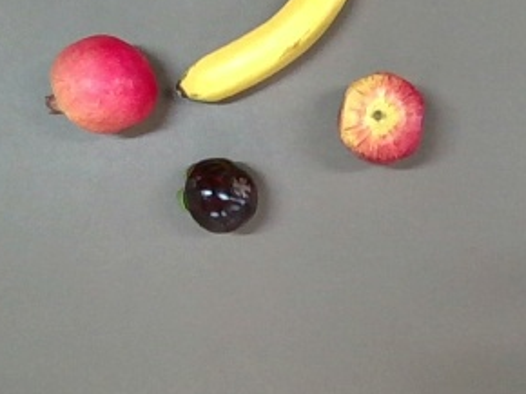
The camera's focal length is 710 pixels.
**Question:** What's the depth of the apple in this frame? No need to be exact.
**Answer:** 53 cm or so.

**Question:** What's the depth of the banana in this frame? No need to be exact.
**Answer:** 55 cm or so.

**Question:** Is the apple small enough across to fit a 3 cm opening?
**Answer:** No

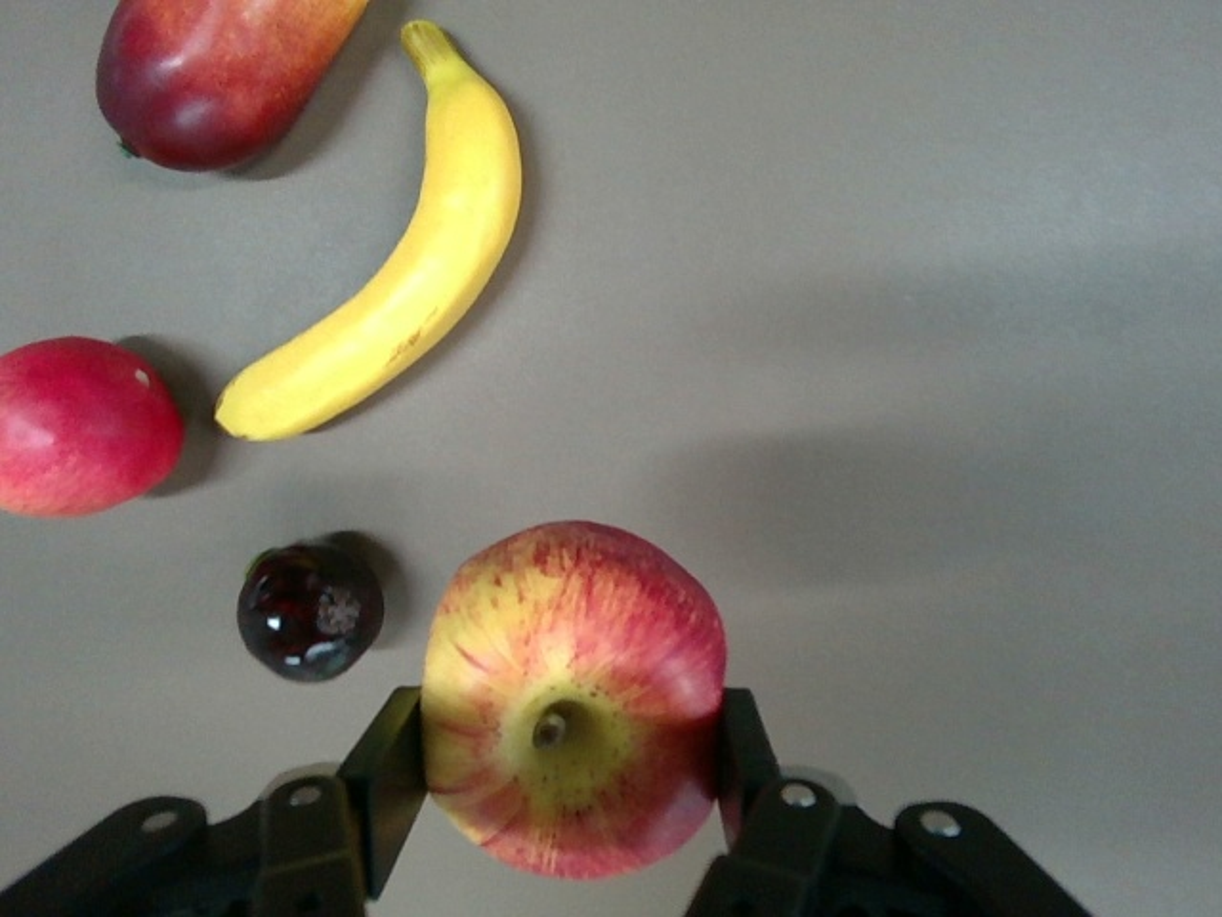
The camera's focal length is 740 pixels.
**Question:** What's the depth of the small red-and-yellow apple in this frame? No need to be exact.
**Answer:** 14 cm or so.

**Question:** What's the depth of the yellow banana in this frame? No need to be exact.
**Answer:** 29 cm or so.

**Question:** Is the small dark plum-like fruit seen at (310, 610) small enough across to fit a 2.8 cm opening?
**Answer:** No

